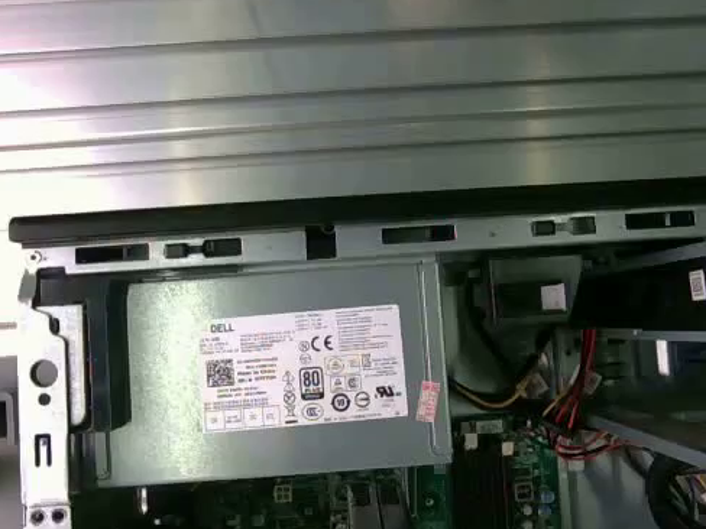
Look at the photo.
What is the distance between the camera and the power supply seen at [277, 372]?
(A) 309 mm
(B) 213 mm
(B)
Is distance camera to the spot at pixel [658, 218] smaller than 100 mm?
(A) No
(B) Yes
(A)
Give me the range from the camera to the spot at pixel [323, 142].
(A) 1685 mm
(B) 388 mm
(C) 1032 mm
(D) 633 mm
(B)
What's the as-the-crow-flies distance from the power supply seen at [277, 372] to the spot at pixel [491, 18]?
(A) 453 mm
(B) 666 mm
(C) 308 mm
(C)
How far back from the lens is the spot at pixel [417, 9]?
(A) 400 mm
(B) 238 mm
(A)
